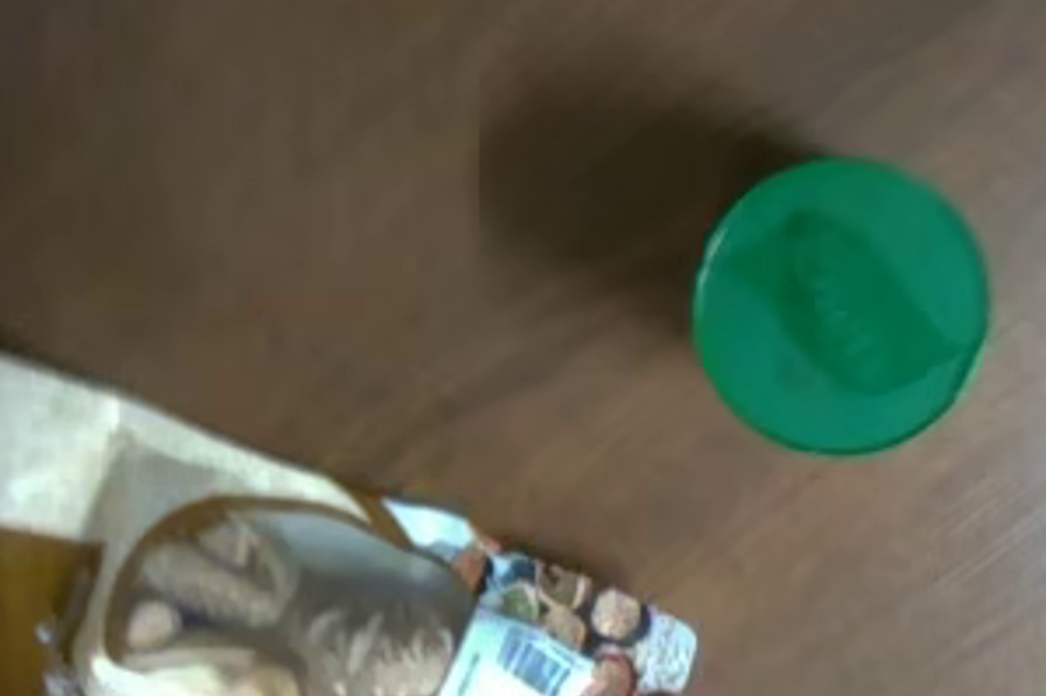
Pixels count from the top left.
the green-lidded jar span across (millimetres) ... 64
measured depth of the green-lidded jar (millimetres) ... 248
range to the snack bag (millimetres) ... 316
